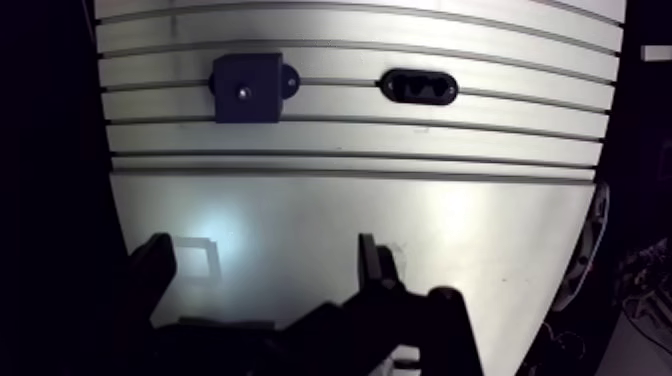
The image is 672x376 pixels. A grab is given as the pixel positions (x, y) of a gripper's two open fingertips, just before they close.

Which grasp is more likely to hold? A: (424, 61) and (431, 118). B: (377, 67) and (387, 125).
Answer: A

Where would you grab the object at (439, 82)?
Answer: [[419, 111], [421, 68]]

